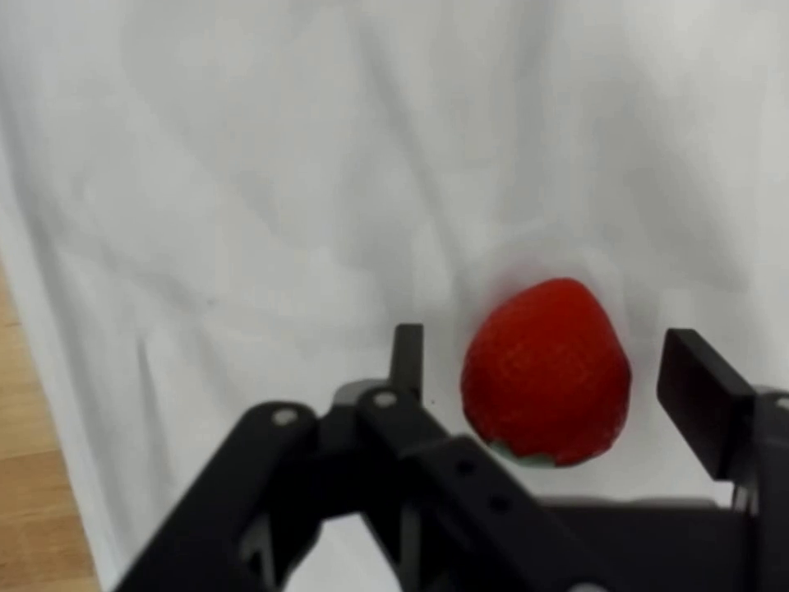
Order the white cloth and the red strawberry by distance to the camera: which is closest?
A: the white cloth
B: the red strawberry
B: the red strawberry
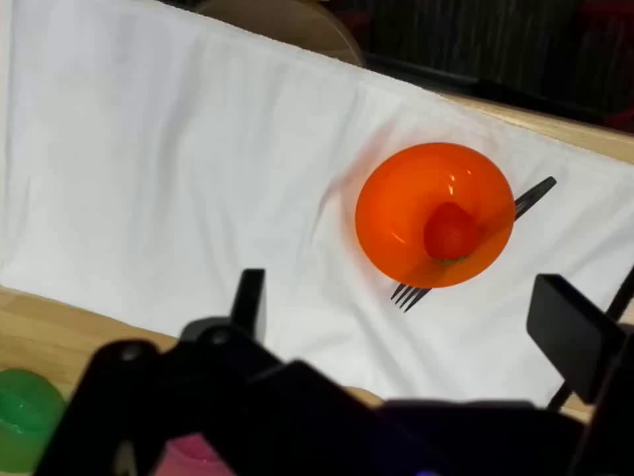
Order the orange bowl and the fork by distance to the camera: which is closest?
A: the fork
B: the orange bowl
B: the orange bowl
